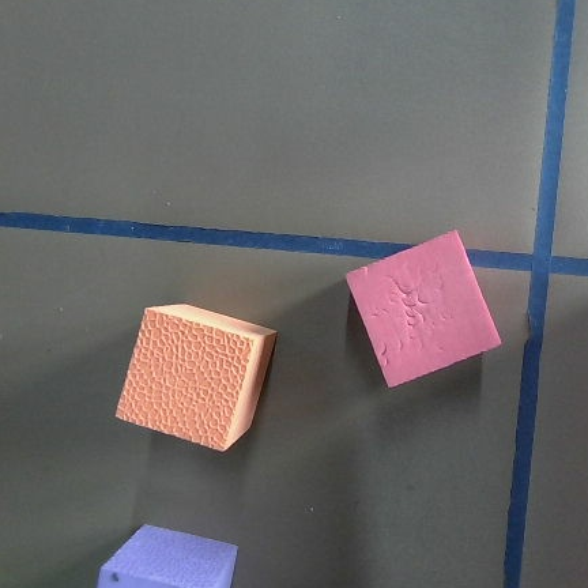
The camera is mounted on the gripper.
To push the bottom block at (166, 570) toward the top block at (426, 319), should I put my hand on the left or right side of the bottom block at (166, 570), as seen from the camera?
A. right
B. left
B.
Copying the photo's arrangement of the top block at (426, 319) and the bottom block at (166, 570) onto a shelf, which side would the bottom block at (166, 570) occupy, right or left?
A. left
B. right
A.
